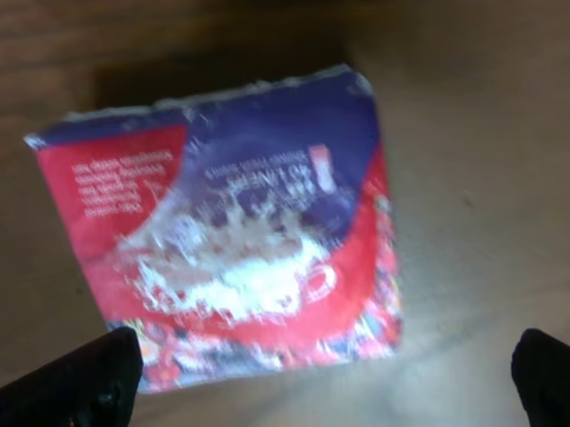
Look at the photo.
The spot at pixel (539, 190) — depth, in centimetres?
I'd say 19.2 centimetres.
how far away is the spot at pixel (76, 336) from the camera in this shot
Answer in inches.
About 9.4 inches from the camera.
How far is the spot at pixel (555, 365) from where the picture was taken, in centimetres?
I'd say 7.3 centimetres.
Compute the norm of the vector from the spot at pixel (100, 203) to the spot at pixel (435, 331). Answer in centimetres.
Best guess: 18.7 centimetres.
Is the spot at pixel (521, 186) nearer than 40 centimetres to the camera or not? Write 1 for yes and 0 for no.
1
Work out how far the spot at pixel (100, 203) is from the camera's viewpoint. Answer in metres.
It's roughly 0.151 metres from the lens.
